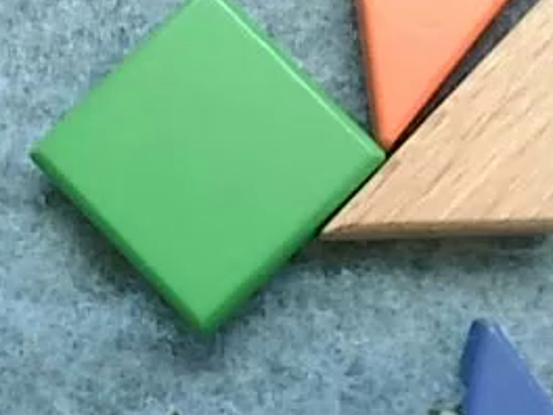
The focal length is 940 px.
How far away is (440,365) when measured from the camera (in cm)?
13.4

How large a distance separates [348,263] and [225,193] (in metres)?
0.022

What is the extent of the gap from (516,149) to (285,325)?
0.129 ft

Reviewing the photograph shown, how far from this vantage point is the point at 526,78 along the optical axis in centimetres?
13.3

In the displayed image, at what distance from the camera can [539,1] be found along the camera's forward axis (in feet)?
0.446

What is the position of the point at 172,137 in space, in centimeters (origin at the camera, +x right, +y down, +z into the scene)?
(-1.4, -0.9, 12.9)

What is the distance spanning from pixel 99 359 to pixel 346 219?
0.040 m

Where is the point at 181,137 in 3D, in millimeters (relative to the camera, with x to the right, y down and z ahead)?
(-13, -9, 129)

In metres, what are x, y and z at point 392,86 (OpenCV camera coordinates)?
(0.016, -0.016, 0.132)

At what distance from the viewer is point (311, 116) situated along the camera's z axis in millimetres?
130

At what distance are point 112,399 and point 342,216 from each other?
4.2cm

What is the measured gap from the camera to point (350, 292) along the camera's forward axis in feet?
0.445

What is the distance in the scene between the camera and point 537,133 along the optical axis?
0.131 m

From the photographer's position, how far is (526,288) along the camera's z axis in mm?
136

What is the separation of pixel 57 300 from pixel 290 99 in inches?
1.71

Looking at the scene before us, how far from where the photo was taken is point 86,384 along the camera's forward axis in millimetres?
132

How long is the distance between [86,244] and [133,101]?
22 millimetres

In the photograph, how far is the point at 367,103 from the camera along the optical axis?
0.458 feet
